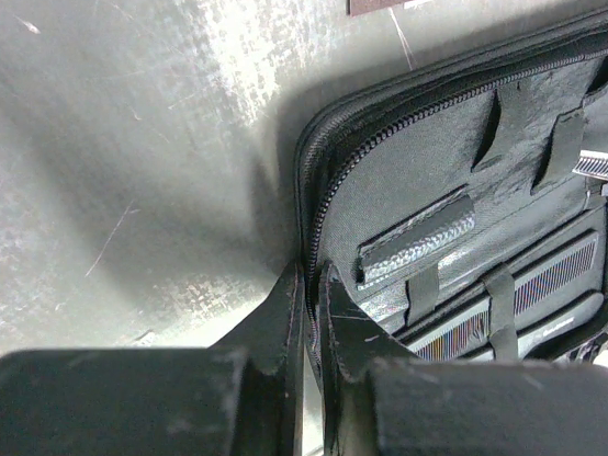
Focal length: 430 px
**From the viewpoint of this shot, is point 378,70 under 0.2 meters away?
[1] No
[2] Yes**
[2]

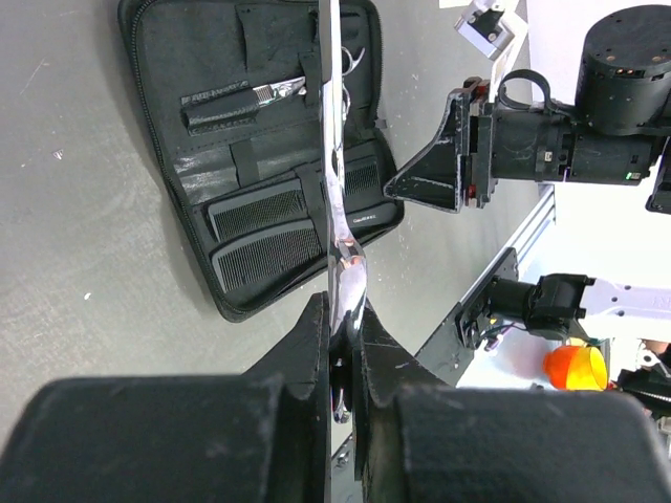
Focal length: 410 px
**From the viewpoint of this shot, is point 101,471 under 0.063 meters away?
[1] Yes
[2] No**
[1]

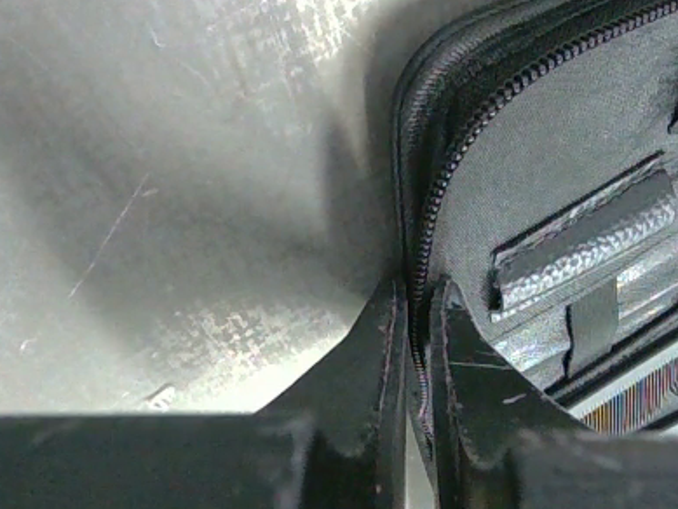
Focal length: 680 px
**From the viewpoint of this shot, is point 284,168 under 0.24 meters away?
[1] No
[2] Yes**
[2]

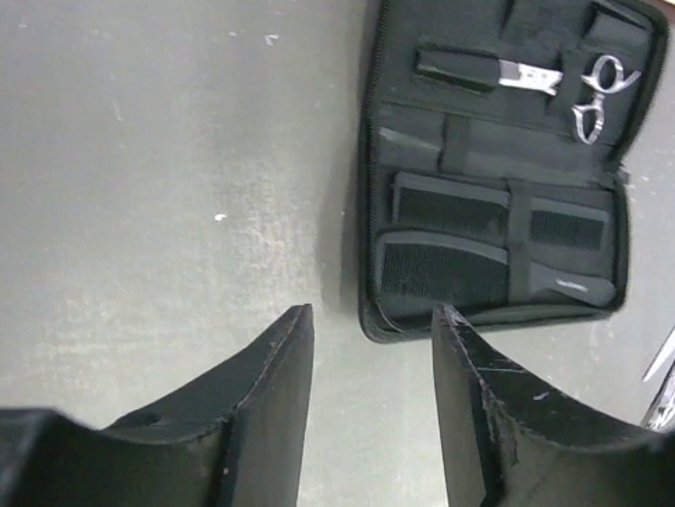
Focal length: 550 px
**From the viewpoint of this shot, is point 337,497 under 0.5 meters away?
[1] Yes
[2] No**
[1]

